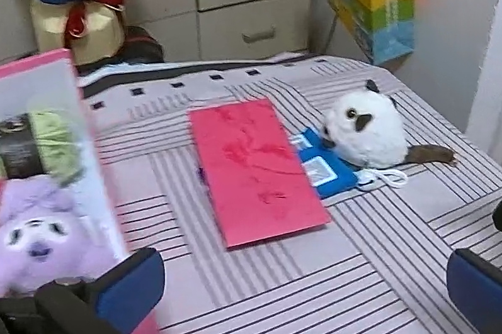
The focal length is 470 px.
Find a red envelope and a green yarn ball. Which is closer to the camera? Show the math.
Red envelope: pixel (258, 172), depth ≈ 42.0 cm
Green yarn ball: pixel (12, 150), depth ≈ 35.4 cm
Compare the depths: 35.4 < 42.0
Closer to the camera: green yarn ball
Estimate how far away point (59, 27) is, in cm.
80.0
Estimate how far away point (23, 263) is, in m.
0.271
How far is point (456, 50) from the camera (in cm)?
86.5
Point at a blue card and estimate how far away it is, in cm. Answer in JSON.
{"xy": [327, 175], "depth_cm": 43.1}
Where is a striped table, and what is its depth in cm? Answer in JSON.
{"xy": [296, 310], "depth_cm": 33.3}
